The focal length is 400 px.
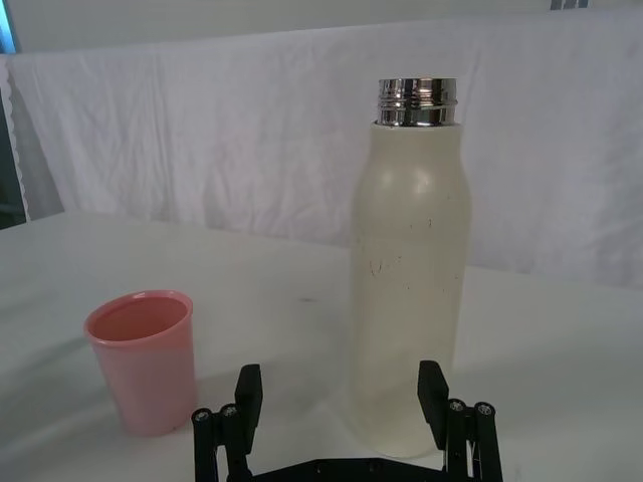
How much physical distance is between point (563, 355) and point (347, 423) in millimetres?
208

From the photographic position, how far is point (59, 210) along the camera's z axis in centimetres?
93.4

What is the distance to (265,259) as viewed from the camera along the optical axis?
1.849 ft

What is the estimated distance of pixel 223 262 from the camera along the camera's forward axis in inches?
21.84

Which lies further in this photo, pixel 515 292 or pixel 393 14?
pixel 393 14

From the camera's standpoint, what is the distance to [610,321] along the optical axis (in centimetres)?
39.6

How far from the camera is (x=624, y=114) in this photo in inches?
18.06

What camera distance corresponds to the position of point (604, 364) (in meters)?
0.336

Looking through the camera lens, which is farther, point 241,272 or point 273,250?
point 273,250

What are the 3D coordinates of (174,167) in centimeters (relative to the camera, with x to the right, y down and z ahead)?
(-28.5, -15.2, 74.6)

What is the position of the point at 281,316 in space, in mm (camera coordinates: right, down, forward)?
(-46, 74, 419)

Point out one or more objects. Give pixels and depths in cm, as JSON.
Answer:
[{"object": "bottle", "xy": [410, 271], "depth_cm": 21.0}, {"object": "pink cup", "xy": [148, 357], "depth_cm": 24.3}]

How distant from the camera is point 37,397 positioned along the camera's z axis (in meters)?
0.313

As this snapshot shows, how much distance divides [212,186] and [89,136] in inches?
12.24

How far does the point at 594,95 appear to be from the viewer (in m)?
0.464

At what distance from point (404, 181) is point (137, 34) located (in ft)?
2.866

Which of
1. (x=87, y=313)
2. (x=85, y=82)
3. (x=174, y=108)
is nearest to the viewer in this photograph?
(x=87, y=313)

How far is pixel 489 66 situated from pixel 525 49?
0.140 ft
